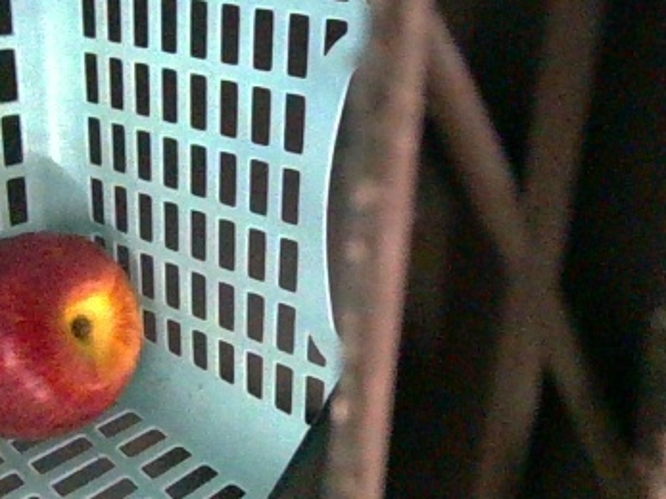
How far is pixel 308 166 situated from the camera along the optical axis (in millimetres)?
263

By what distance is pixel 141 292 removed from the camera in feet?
1.090

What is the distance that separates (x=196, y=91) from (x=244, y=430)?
13.5 cm

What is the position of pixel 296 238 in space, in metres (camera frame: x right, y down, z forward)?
(-0.013, -0.004, 0.275)

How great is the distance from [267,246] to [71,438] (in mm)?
114

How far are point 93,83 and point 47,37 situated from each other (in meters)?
0.026

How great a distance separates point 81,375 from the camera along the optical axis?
0.294 m

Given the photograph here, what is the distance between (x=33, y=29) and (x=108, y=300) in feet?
0.365

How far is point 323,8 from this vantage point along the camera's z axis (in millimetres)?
244

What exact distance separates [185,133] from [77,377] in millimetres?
100

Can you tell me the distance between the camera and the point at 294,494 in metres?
0.083

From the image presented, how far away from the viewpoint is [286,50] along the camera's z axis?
25.6 cm

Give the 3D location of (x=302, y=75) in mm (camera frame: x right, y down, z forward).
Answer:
(-10, -58, 254)

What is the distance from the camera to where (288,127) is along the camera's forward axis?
26.4 cm

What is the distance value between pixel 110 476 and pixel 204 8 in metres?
0.179

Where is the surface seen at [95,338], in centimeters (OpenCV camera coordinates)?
(-9.1, 3.4, 29.9)

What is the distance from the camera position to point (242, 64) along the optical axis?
26.7 centimetres

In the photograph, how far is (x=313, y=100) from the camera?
0.254 meters
